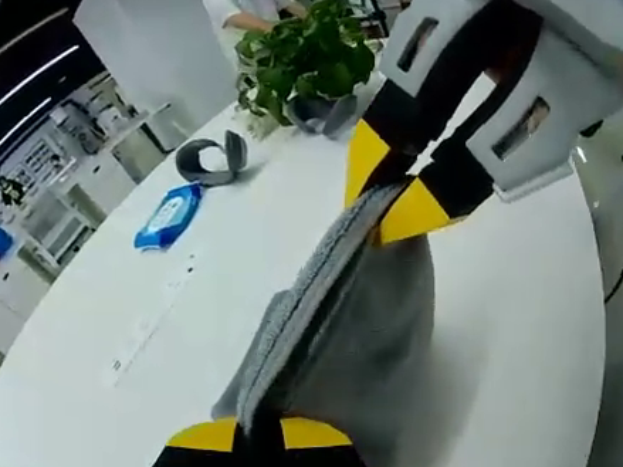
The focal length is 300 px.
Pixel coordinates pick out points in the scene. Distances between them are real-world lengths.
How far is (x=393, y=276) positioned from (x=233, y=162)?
1.697ft

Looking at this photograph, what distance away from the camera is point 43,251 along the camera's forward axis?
169.5 cm

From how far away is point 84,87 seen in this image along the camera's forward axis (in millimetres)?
3951

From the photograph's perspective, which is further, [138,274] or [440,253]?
[138,274]

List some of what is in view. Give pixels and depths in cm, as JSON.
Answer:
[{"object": "blue packet", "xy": [166, 216], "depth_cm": 58.3}, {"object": "white table", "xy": [109, 403], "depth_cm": 31.0}, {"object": "potted plant", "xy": [308, 66], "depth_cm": 60.0}]

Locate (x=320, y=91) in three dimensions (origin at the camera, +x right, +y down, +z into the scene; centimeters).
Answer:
(2.9, -33.3, 65.0)

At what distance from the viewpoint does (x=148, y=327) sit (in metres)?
0.401

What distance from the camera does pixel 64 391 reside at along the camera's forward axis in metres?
0.349

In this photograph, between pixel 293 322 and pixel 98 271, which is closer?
pixel 293 322

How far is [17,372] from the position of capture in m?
0.434

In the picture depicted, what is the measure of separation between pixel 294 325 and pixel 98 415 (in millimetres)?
424

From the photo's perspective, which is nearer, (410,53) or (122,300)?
(410,53)

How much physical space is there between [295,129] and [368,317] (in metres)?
0.672

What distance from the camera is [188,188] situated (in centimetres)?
63.1

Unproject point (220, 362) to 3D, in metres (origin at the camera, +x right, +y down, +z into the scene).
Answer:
(-0.105, 0.150, 0.318)

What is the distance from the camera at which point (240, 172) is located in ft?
2.169

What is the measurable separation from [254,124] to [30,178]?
5659mm

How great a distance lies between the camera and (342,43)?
1.937ft
